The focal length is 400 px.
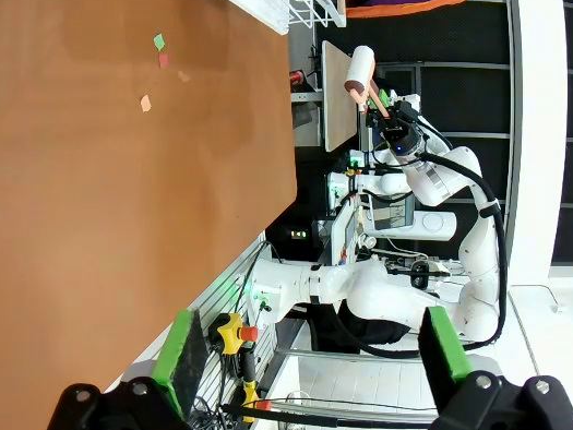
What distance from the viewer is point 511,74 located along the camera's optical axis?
2.70m

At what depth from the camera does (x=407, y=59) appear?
2.91 metres

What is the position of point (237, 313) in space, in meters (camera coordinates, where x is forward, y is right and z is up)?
(0.908, -0.117, -0.232)

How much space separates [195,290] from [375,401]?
199.2 cm

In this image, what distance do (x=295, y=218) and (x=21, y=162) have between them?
1.97 m

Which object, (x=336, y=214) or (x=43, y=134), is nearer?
(x=43, y=134)

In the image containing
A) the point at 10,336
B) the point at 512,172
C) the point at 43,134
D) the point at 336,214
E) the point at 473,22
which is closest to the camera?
the point at 10,336

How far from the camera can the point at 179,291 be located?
2.018ft

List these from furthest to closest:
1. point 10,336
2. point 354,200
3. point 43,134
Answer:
point 354,200 > point 43,134 > point 10,336

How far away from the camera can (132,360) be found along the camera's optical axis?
0.49 metres

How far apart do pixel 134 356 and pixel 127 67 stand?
0.39 metres

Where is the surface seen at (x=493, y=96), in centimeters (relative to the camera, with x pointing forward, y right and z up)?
(282.9, 168.8, 96.9)

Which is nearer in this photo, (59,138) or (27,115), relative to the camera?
(27,115)

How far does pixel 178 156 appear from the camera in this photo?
61.4 centimetres

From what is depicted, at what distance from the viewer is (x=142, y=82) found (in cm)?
51.5

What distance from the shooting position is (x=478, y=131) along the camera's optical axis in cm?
297.5

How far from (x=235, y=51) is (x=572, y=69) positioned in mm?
3073

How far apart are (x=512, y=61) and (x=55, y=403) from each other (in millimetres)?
3414

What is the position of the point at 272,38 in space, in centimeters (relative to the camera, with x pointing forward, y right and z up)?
(100.9, -4.3, 48.1)

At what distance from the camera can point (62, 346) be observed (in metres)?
0.38

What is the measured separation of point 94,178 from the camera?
43.6cm

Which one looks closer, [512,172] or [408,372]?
[408,372]

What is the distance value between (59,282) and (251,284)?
70.1cm
